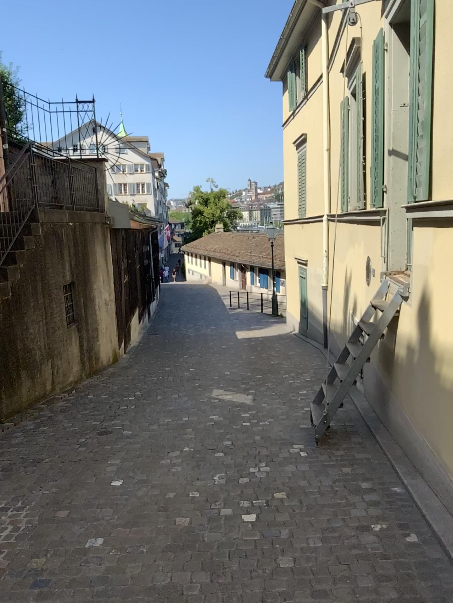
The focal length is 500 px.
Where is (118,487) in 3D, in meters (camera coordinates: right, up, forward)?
(-0.82, -1.41, 3.76)

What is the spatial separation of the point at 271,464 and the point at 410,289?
5.76 feet

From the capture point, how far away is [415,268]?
374 centimetres

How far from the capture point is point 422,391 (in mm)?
3521

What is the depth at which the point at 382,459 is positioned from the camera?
3.98 m

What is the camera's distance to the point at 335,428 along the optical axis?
4.80 meters

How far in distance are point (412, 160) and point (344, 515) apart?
95.2 inches

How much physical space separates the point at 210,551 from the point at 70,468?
6.29 feet

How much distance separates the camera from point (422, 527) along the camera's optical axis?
289 cm

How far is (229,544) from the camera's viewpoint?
284cm

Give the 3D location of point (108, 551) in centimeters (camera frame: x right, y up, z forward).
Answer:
(-67, -142, 283)

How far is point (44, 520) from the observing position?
329 cm

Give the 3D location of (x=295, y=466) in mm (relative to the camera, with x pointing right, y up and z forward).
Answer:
(532, -1316, 3969)

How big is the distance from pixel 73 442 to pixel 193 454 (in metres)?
1.36

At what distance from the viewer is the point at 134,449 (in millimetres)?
4598

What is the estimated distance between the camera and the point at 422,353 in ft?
11.5
